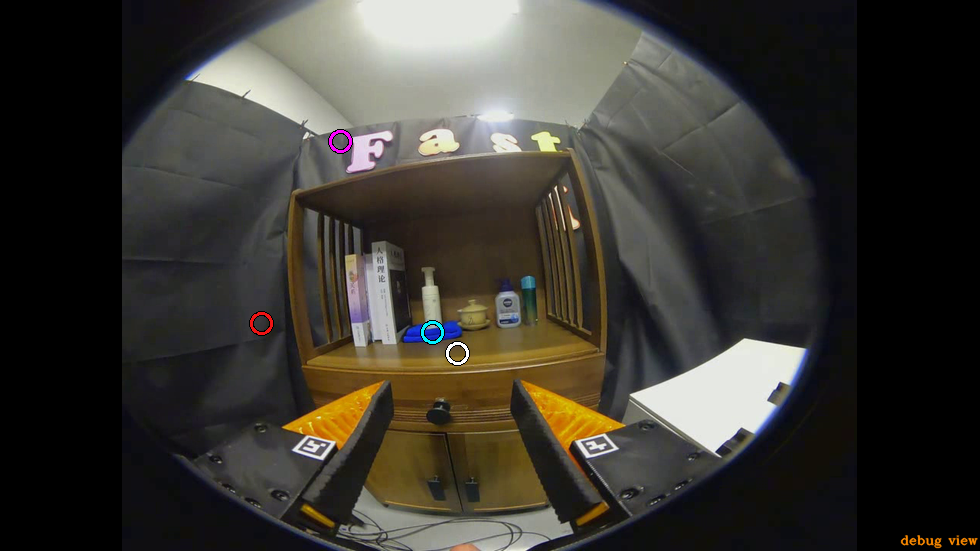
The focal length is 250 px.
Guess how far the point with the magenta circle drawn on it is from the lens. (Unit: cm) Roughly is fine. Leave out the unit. 119
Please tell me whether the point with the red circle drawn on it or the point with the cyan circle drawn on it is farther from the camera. point with the red circle drawn on it
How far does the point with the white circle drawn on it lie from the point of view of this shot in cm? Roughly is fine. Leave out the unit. 45
